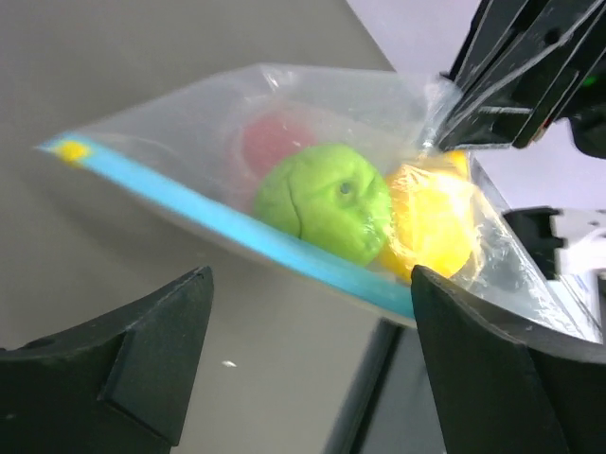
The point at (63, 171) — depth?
About 10.0 inches
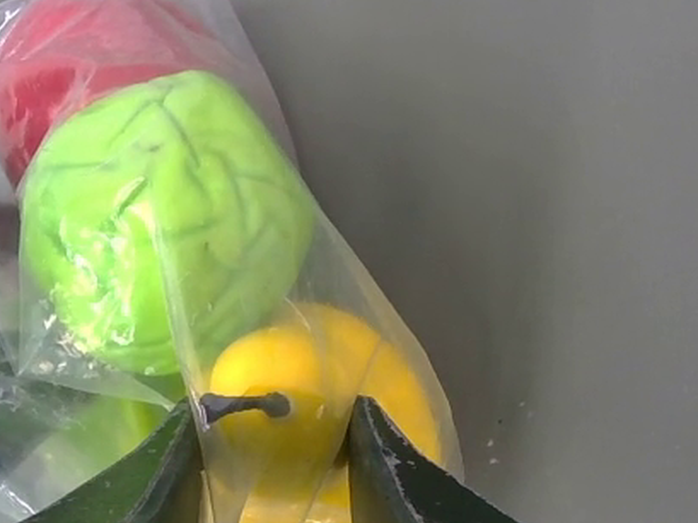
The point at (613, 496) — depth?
About 7.4 inches
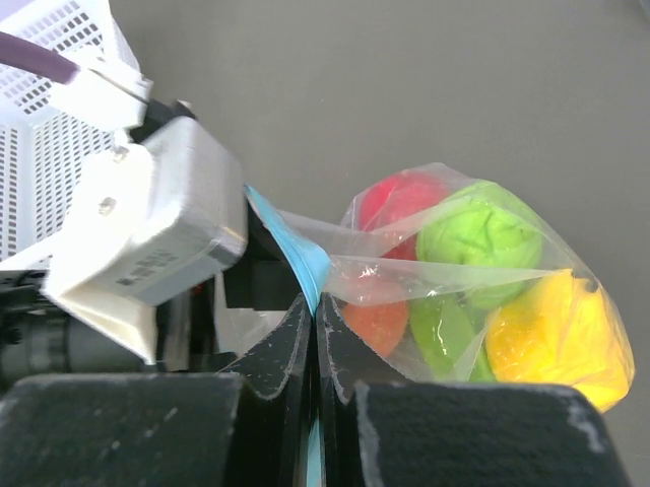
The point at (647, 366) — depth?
About 10.3 inches
